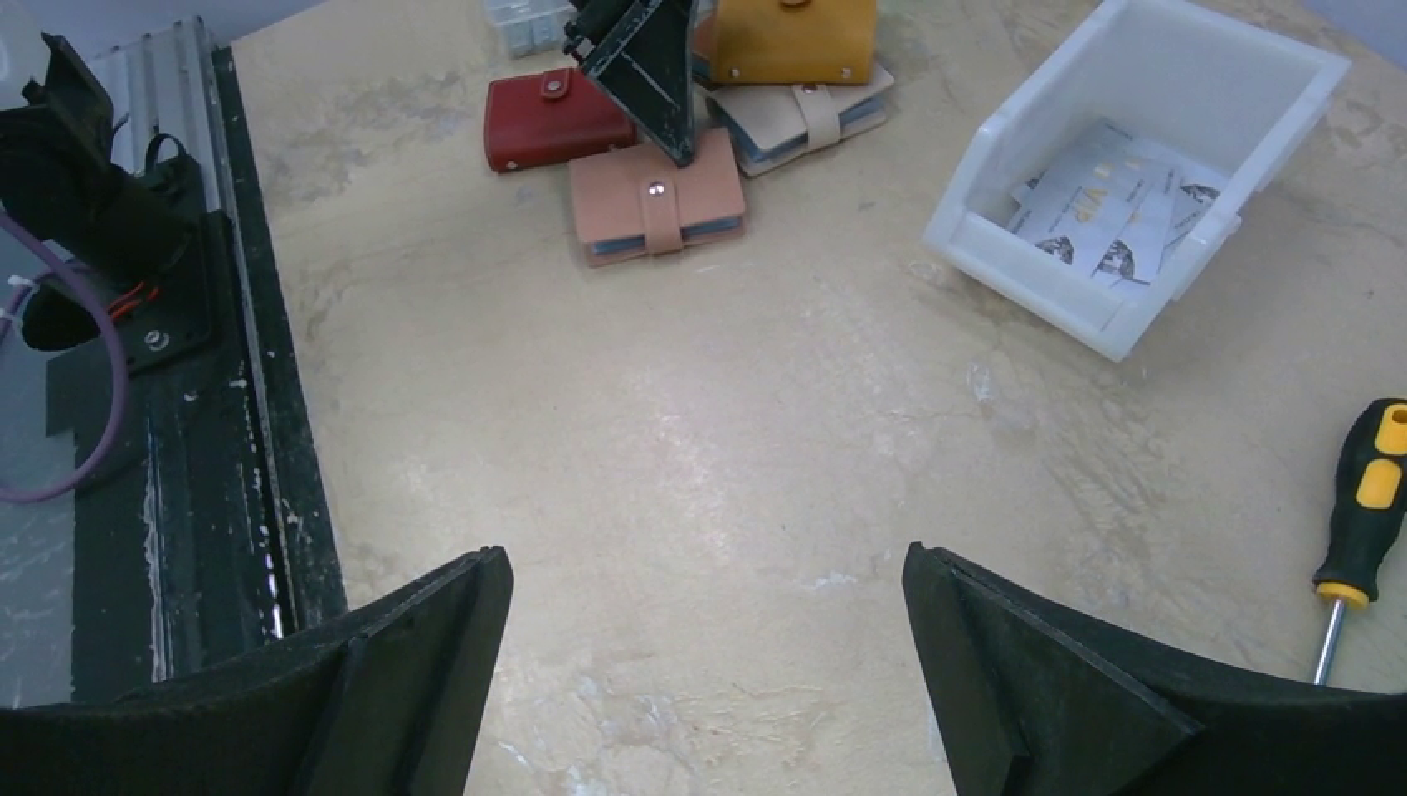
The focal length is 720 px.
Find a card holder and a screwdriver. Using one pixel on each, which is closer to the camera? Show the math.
Card holder: pixel (652, 208), depth: about 44.6 cm
Screwdriver: pixel (1369, 496), depth: about 31.1 cm
Comparison: 31.1 < 44.6
Closer: screwdriver
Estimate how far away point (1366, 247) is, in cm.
39.2
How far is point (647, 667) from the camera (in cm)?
34.6
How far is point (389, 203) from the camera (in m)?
0.520
